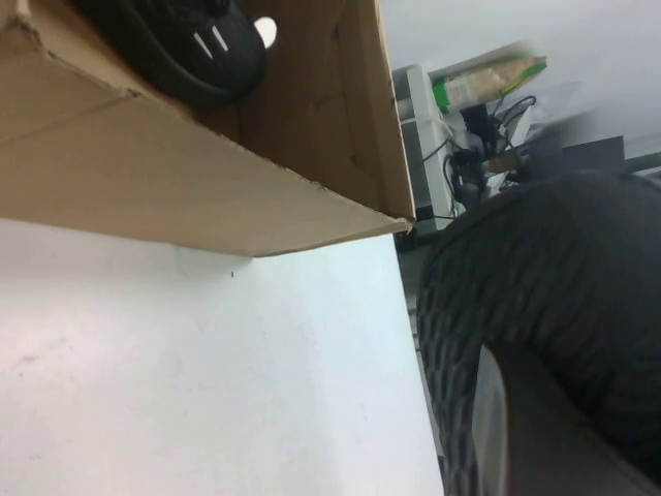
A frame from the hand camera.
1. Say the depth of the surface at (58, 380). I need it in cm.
28.5 cm.
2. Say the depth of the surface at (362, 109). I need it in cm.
44.4 cm.
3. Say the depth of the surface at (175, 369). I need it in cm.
36.2 cm.
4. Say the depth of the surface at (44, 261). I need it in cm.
29.2 cm.
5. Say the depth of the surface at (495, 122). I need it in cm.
168.9 cm.
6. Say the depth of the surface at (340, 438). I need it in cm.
54.7 cm.
